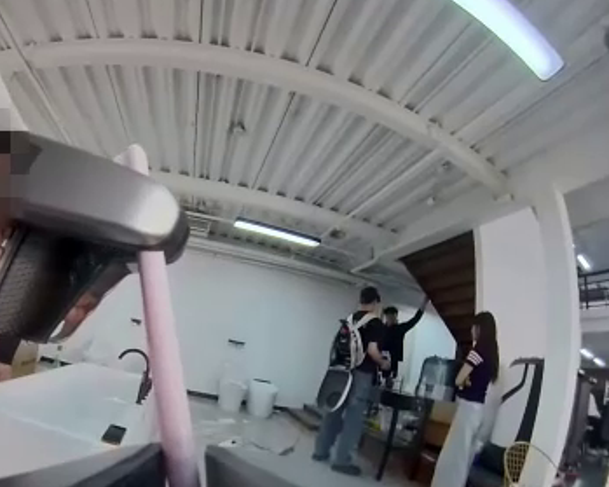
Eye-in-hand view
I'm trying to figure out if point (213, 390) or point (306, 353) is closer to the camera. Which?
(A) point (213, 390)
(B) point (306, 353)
A
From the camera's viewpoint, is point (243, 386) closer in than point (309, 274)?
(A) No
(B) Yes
B
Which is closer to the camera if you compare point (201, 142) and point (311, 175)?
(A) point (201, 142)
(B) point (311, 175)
A
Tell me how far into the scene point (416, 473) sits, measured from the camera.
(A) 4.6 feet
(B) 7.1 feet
B
